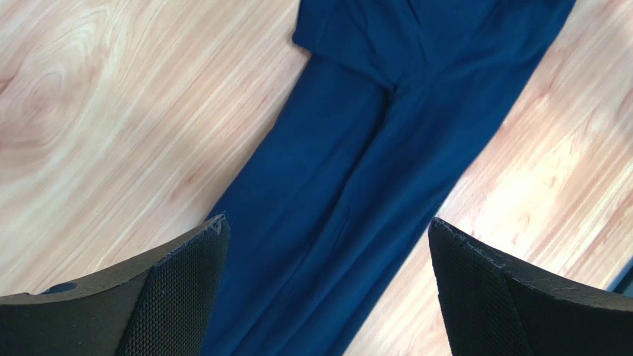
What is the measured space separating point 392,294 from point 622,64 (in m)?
0.331

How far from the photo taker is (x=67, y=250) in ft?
0.819

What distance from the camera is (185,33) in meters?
0.242

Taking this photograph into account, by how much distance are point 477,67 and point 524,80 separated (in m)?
0.050

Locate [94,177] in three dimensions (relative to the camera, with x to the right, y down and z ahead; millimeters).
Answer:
(-154, 0, 245)

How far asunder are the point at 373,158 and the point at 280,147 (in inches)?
2.97

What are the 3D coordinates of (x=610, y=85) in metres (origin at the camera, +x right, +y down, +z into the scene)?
(0.302, -0.095, 0.342)

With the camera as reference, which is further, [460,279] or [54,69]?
[54,69]

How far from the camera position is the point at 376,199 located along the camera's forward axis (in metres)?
0.281

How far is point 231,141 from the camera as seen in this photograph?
263 millimetres

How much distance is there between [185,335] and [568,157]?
391 millimetres

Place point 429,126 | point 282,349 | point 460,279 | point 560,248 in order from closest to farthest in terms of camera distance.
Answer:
point 460,279 → point 429,126 → point 282,349 → point 560,248

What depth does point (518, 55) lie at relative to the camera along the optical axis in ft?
0.952

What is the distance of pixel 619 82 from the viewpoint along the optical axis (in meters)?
0.344

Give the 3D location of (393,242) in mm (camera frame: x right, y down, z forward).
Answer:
(66, 55, 295)

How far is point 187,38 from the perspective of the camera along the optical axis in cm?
24.3

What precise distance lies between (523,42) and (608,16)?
4.81 inches

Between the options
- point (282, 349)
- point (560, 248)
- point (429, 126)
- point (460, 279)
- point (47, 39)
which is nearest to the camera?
point (460, 279)

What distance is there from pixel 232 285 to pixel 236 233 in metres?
0.045

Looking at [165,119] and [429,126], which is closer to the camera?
[165,119]

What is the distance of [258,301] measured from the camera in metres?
0.285

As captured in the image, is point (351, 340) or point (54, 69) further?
point (351, 340)

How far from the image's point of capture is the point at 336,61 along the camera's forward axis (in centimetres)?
26.7
